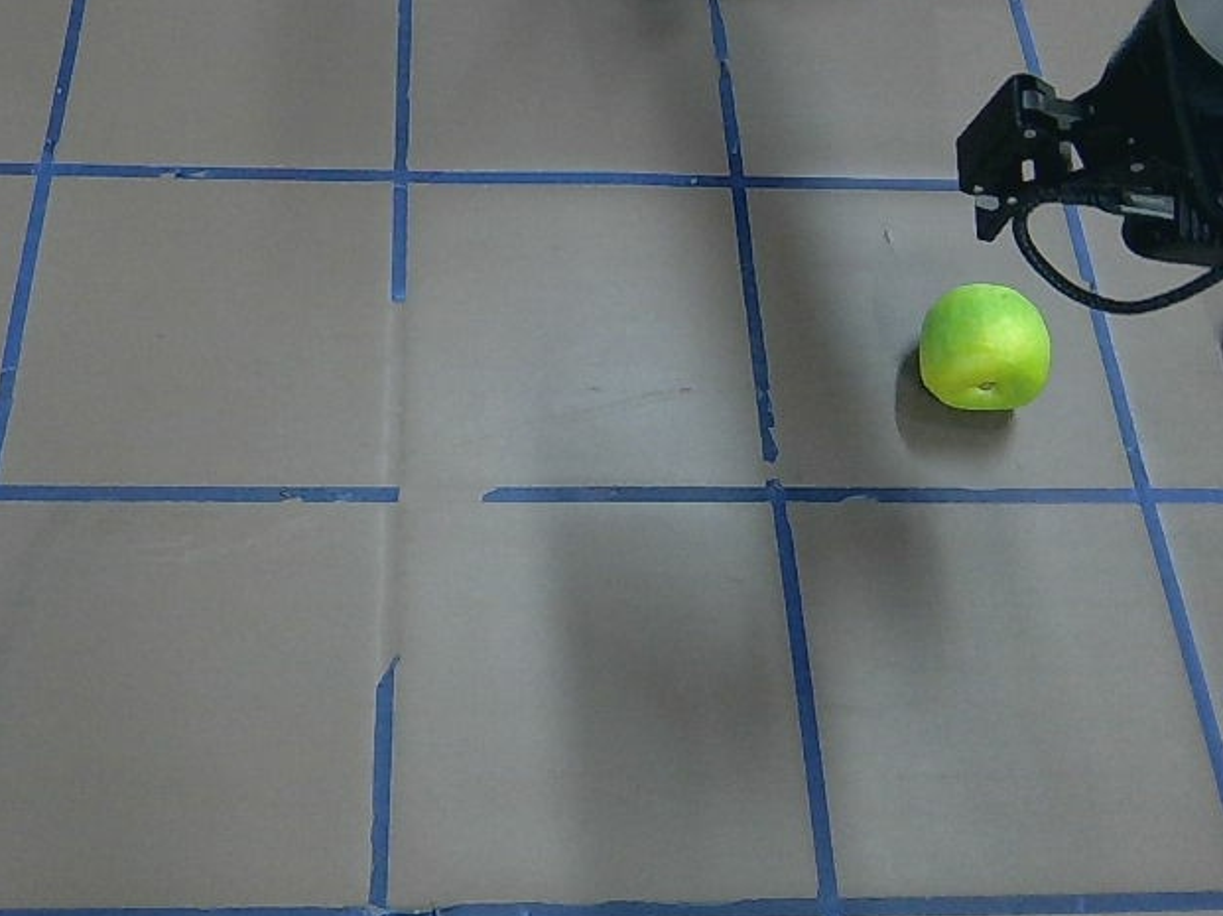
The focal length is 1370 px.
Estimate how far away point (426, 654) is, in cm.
80.2
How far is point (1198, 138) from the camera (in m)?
0.55
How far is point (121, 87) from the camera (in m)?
0.99
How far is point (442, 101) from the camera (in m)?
1.00
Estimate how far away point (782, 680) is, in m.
0.81
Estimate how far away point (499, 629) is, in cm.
81.2
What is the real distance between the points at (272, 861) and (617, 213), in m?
0.47
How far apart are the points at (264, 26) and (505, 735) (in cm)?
54.6
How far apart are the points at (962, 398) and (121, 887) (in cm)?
57.8
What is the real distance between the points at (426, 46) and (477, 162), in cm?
11.1
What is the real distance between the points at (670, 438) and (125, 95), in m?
0.46
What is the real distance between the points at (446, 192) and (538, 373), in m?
0.15
